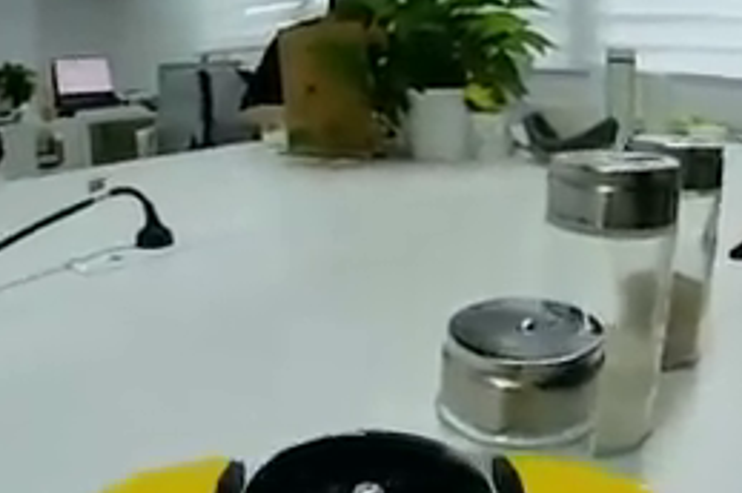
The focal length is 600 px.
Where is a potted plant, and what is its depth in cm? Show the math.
Pixel: (454, 47)
Edge pixels: (371, 83), (538, 32)
Size in the image = sqrt((538 - 371)^2 + (83 - 32)^2) = 175 px
True size ≈ 31.1 cm
Distance from the camera = focal length * true size / size in the image = 600 * 31.1 / 175 = 106.6 cm
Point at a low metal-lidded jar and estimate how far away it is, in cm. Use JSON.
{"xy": [522, 359], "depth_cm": 13.8}
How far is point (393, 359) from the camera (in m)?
0.322
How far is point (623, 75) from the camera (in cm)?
114.6
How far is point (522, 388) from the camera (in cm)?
13.6
